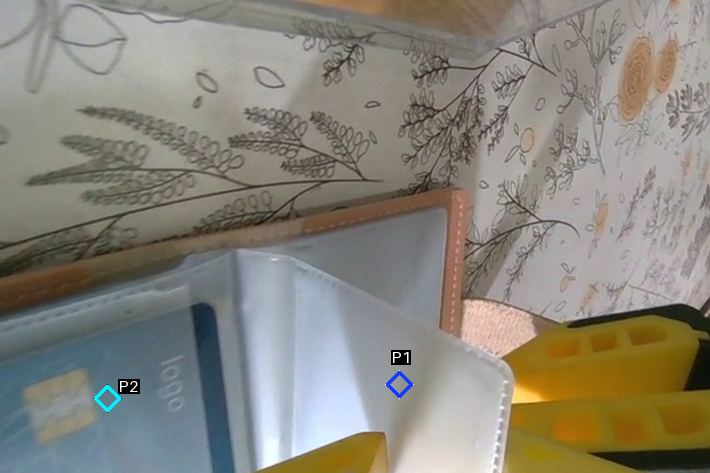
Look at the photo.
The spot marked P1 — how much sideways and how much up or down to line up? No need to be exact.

The move is 0.01 meters to the left and 0.01 meters up.

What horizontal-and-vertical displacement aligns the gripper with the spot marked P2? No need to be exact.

The offset is 0.06 meters to the left and 0.01 meters up.

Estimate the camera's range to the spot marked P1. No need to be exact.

It's roughly 0.09 meters from the lens.

